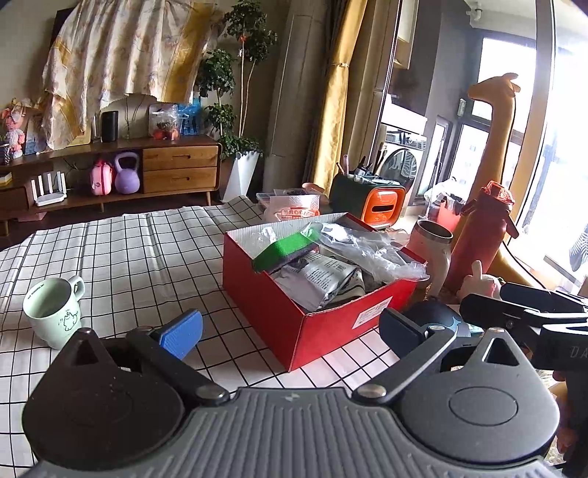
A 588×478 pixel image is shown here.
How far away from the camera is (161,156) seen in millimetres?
1441

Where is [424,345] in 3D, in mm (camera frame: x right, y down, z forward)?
(42, 32, 75)

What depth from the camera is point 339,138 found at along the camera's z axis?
168.1 cm

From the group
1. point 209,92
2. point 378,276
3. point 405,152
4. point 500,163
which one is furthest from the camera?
point 405,152

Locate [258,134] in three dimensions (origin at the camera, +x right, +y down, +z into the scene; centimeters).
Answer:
(-23.8, -78.1, 185.8)

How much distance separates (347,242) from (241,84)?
160.6 centimetres

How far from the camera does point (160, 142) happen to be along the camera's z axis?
4.803ft

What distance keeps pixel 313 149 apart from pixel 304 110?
0.28m

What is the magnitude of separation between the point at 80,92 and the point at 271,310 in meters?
1.77

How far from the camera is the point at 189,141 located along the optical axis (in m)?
1.57

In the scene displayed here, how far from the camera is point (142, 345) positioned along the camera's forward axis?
0.242ft

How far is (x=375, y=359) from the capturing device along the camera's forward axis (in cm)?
35.3

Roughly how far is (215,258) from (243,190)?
4.766ft

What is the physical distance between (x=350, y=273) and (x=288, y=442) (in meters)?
0.36

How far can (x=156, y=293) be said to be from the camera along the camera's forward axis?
398 mm

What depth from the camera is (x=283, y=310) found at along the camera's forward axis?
30.4cm

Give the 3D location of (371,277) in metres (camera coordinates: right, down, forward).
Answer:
(0.125, 0.053, 0.414)

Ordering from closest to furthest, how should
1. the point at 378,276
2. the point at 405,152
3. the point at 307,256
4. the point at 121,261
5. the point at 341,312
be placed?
the point at 341,312
the point at 378,276
the point at 307,256
the point at 121,261
the point at 405,152

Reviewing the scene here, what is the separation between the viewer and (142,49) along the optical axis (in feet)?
3.91

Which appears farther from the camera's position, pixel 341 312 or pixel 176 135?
pixel 176 135

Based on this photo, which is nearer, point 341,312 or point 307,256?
point 341,312

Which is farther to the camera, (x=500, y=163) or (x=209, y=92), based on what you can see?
(x=209, y=92)

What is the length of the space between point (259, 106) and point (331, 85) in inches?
21.31
